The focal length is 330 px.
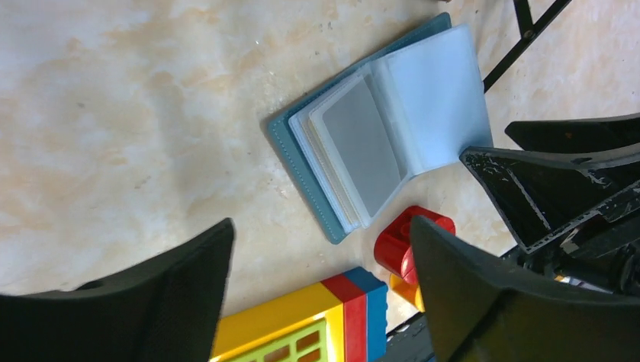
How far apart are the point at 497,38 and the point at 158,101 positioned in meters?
0.284

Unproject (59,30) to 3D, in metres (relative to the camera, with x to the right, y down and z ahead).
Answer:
(-0.113, -0.065, 0.143)

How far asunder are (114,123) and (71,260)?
0.072 m

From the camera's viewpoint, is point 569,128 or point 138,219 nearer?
point 138,219

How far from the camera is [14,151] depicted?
0.144 metres

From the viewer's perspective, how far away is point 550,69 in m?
0.345

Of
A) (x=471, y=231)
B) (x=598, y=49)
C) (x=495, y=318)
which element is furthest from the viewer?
(x=598, y=49)

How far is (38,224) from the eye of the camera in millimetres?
154

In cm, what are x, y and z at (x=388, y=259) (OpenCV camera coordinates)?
(5.4, 6.1, 25.6)

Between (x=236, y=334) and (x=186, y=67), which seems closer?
(x=186, y=67)

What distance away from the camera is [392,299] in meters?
0.297

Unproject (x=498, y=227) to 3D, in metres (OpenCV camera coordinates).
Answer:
(0.199, 0.052, 0.363)

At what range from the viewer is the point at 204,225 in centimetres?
19.5

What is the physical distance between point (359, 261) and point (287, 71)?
0.156m

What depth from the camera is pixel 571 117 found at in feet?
1.290

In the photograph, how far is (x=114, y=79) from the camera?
156mm

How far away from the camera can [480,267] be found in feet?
0.288

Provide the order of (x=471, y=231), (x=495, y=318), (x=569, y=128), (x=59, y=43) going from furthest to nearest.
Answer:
(x=471, y=231), (x=569, y=128), (x=59, y=43), (x=495, y=318)

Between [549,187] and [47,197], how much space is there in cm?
27.0

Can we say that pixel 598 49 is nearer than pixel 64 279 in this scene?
No

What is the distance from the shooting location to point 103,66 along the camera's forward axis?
0.503 feet

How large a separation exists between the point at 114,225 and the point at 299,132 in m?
0.111

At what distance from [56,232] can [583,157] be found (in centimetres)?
27.5
